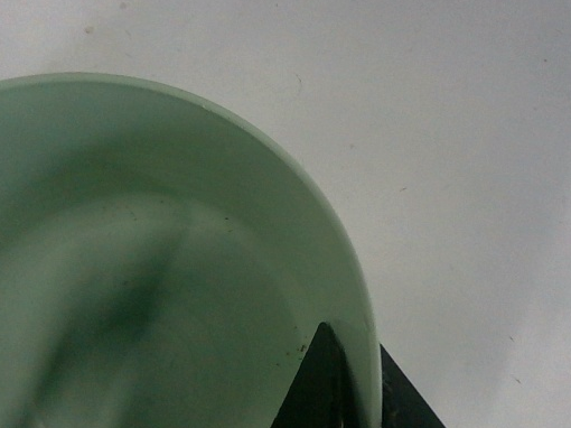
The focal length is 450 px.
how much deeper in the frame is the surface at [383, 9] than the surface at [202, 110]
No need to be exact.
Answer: The gap is 0.04 m.
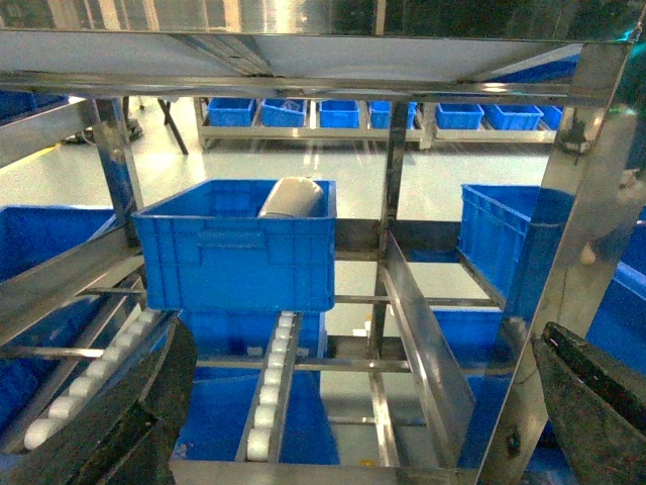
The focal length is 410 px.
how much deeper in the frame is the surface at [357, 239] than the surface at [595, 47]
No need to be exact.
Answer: The gap is 0.88 m.
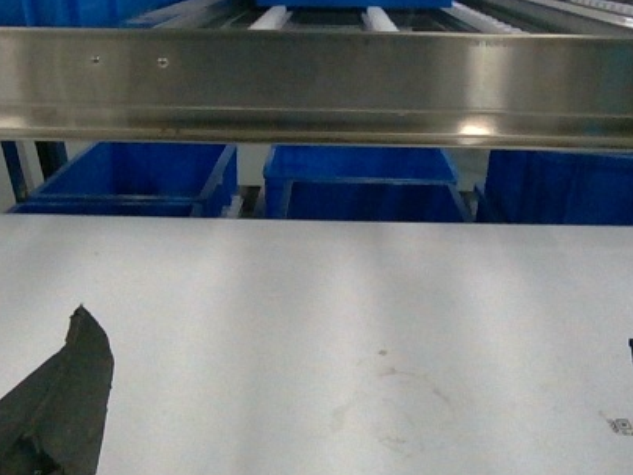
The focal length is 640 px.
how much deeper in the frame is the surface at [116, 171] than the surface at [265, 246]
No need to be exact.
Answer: The gap is 1.04 m.
